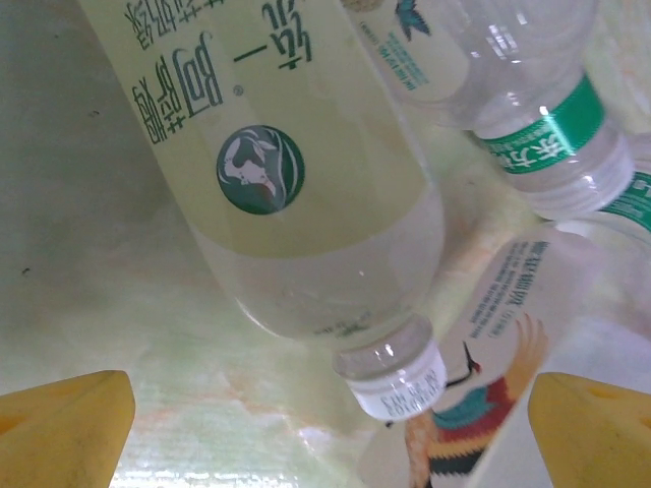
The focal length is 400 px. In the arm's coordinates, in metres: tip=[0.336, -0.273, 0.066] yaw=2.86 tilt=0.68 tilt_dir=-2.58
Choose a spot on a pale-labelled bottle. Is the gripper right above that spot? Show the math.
Pale-labelled bottle: at (305, 203)
Where the gripper would land: (263, 326)
Offset right in the picture ≈ -0.012 m, ignoring height (the point only appears right of the landing spot because of the viewpoint)
Offset up in the picture ≈ 0.038 m
Picture right, in the arm's axes = (cos(yaw), sin(yaw)) = (cos(2.86), sin(2.86)) = (-0.961, 0.278)
Picture up, in the arm's axes = (-sin(yaw), cos(yaw)) = (-0.278, -0.961)
Move = offset right * picture right + offset up * picture up = -0.012 * (-0.961, 0.278) + 0.038 * (-0.278, -0.961) = (0.001, -0.040) m
Goal = tip + move = (0.336, -0.273) + (0.001, -0.040) = (0.337, -0.313) m
Distance to move = sqrt(0.001^2 + (-0.040)^2) = 0.040 m
Lined up (within 0.02 m)? 0.040 >= 0.02, so no
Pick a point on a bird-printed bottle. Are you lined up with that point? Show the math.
Bird-printed bottle: at (488, 408)
Where the gripper would land: (263, 326)
Offset right in the picture ≈ 0.053 m
Offset up in the picture ≈ -0.019 m
Picture right, in the arm's axes = (cos(yaw), sin(yaw)) = (cos(2.86), sin(2.86)) = (-0.961, 0.278)
Picture up, in the arm's axes = (-sin(yaw), cos(yaw)) = (-0.278, -0.961)
Move = offset right * picture right + offset up * picture up = 0.053 * (-0.961, 0.278) + (-0.019) * (-0.278, -0.961) = (-0.046, 0.033) m
Goal = tip + move = (0.336, -0.273) + (-0.046, 0.033) = (0.290, -0.240) m
Distance to move = sqrt((-0.046)^2 + 0.033^2) = 0.057 m
Lined up (within 0.02 m)? 0.057 >= 0.02, so no
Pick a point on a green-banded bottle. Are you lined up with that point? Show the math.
Green-banded bottle: at (544, 137)
Where the gripper would land: (263, 326)
Offset right in the picture ≈ 0.084 m
Offset up in the picture ≈ 0.066 m
Picture right, in the arm's axes = (cos(yaw), sin(yaw)) = (cos(2.86), sin(2.86)) = (-0.961, 0.278)
Picture up, in the arm's axes = (-sin(yaw), cos(yaw)) = (-0.278, -0.961)
Move = offset right * picture right + offset up * picture up = 0.084 * (-0.961, 0.278) + 0.066 * (-0.278, -0.961) = (-0.099, -0.040) m
Goal = tip + move = (0.336, -0.273) + (-0.099, -0.040) = (0.237, -0.313) m
Distance to move = sqrt((-0.099)^2 + (-0.040)^2) = 0.107 m
Lined up (within 0.02 m)? 0.107 >= 0.02, so no
